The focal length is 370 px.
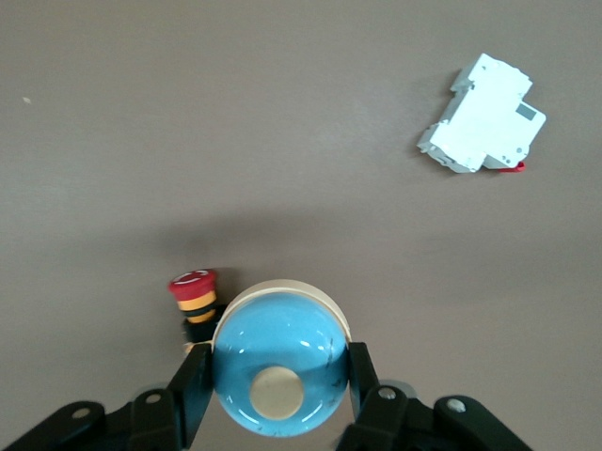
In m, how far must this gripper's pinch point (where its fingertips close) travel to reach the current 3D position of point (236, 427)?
0.221

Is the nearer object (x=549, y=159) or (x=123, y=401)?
(x=549, y=159)

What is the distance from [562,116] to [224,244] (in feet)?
0.995

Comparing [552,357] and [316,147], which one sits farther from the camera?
[552,357]

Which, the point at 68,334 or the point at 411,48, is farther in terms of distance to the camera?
the point at 68,334

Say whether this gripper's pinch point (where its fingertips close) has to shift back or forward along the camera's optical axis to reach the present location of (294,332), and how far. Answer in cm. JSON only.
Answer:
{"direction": "back", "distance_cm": 2.5}

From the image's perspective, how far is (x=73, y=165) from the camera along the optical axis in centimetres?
30.9

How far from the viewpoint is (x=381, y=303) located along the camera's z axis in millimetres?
320

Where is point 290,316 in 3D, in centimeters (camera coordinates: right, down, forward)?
(-0.5, 3.5, 14.3)

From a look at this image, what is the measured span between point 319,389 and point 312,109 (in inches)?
8.99

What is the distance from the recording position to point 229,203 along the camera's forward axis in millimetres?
312

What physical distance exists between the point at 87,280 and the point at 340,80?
0.916 ft

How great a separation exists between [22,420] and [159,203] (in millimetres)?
248

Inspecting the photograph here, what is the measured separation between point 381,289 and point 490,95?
175mm

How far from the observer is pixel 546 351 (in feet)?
1.064

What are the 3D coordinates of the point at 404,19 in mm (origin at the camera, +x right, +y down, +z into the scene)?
(82, -167, 290)

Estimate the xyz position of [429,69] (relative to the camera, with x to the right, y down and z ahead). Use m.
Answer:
(0.103, -0.128, 0.295)

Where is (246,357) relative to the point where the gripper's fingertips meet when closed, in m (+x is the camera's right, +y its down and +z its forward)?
(-0.010, -0.010, -0.026)

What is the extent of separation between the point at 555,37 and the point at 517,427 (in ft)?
1.121

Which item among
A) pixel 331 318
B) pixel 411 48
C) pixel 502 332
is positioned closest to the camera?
pixel 331 318

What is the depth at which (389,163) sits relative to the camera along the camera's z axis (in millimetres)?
305

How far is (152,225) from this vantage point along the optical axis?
1.032ft

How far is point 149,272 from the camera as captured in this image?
1.049ft

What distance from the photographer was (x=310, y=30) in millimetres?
292

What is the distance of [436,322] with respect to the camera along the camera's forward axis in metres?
0.322

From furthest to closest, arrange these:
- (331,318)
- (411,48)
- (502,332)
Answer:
(502,332)
(411,48)
(331,318)

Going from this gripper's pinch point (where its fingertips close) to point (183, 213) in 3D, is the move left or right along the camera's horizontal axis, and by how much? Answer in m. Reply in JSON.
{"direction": "left", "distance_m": 0.092}
